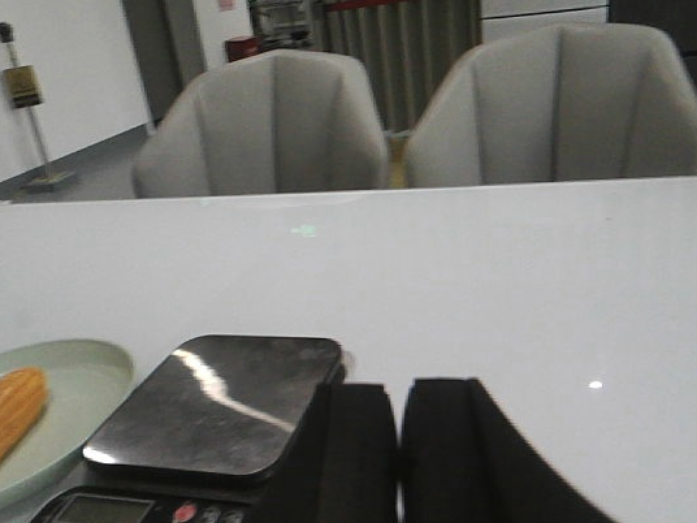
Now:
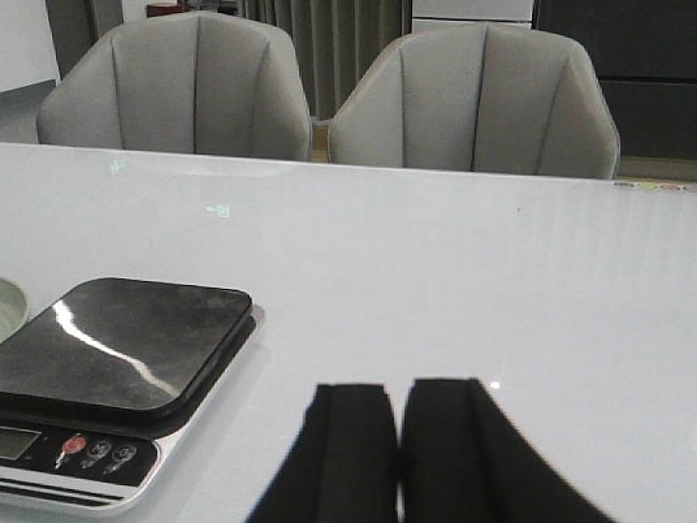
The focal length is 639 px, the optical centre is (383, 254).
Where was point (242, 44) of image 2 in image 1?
[314, 78]
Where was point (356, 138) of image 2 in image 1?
[433, 156]
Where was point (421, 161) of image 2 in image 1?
[502, 172]
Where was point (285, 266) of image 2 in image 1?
[372, 304]
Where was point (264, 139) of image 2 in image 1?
[343, 168]
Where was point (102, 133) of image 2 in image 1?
[193, 178]
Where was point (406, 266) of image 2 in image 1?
[494, 294]
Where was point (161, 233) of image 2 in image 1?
[253, 279]
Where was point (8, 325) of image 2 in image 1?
[118, 392]
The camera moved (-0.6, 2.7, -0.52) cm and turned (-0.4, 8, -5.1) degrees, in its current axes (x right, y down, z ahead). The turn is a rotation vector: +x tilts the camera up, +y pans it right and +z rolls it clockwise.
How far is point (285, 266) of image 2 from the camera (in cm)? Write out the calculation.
In image 1: (372, 304)
Lens distortion: small
Without the rotation = (372, 304) rotated by (0.4, -8, 5.1) degrees = (278, 295)
Parallax in y = 295 - 266 = 29 px
Pixels from centre = 295 - 254 = 41 px
Depth = (focal length * move down - pixels from centre * move ahead) / parallax = (639 * 2.7 - 41 * (-0.52)) / 29 = (1725.3 - (-21.32)) / 29 = 1746.62 / 29 = 60.2 cm
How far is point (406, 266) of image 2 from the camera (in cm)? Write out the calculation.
In image 1: (494, 294)
Lens distortion: small
Without the rotation = (494, 294) rotated by (0.4, -8, 5.1) degrees = (400, 295)
Parallax in y = 295 - 266 = 29 px
Pixels from centre = 295 - 254 = 41 px
Depth = (focal length * move down - pixels from centre * move ahead) / parallax = (639 * 2.7 - 41 * (-0.52)) / 29 = (1725.3 - (-21.32)) / 29 = 1746.62 / 29 = 60.2 cm
